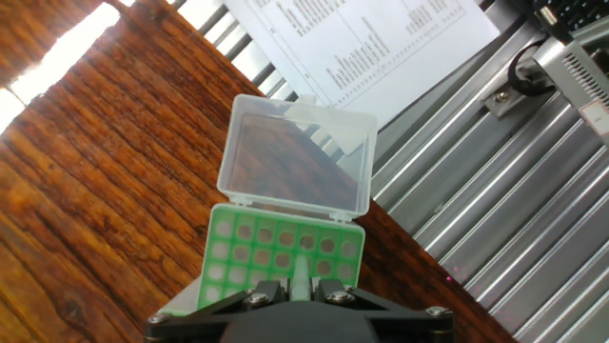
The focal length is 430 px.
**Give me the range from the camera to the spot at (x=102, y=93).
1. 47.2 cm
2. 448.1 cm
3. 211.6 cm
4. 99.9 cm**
1.

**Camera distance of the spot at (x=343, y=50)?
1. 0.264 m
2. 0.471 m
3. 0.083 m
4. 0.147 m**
2.

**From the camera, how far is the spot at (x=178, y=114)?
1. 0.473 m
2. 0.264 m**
1.

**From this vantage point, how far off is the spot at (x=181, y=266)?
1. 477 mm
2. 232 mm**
1.

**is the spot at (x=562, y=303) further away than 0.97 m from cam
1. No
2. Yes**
1.

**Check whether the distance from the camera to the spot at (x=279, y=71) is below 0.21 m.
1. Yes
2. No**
2.

